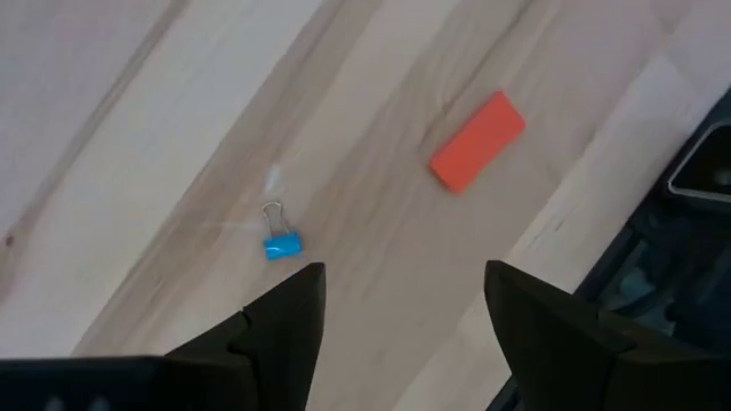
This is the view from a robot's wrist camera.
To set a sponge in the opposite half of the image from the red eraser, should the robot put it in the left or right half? left
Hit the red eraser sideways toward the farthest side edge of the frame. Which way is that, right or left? left
